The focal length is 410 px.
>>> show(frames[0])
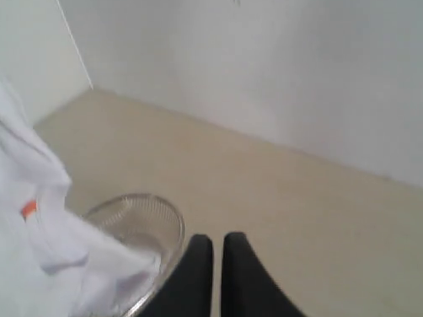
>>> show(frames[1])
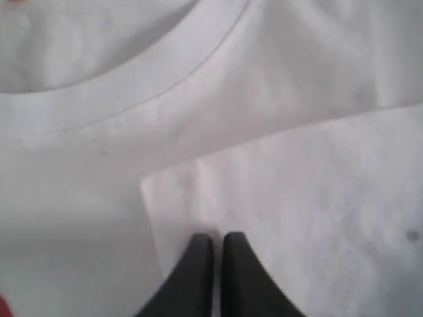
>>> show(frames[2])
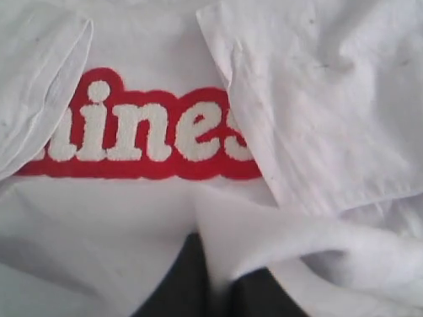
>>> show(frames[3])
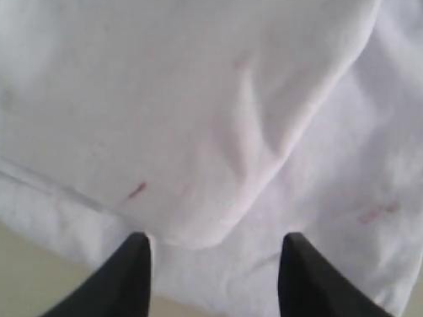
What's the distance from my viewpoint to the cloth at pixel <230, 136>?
approximately 7.1 inches

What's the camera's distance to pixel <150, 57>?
approximately 7.2 inches

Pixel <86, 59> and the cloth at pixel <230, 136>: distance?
approximately 2.9 inches

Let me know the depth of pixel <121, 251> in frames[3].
approximately 4.0 inches

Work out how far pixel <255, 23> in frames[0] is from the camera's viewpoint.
approximately 28.3 inches

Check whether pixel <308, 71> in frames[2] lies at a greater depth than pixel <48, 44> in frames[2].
no

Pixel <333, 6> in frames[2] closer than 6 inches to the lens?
no

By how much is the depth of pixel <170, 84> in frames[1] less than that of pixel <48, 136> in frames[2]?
6.2 inches

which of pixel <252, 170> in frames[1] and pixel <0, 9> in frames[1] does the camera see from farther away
pixel <0, 9> in frames[1]

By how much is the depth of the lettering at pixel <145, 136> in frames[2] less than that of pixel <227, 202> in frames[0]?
18.1 inches

